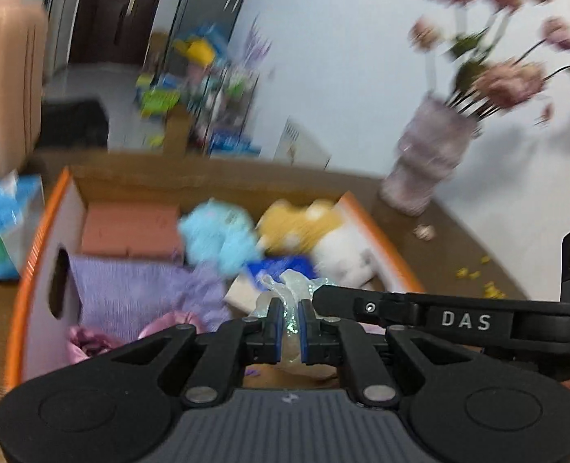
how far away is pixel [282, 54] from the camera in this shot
Approximately 155.5 cm.

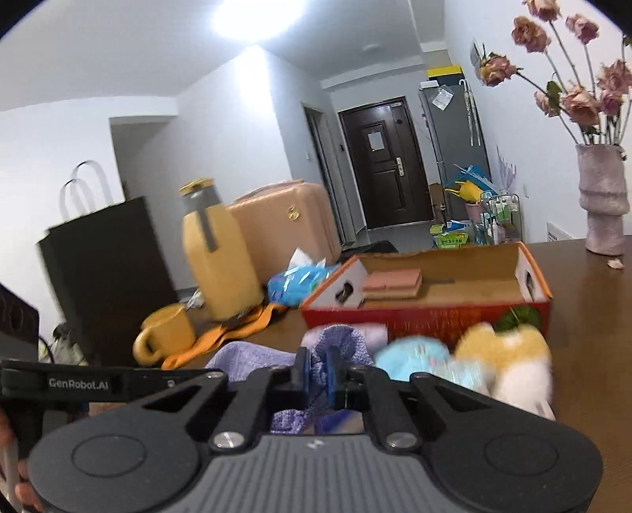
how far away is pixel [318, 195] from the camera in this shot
Approximately 69.5 cm.

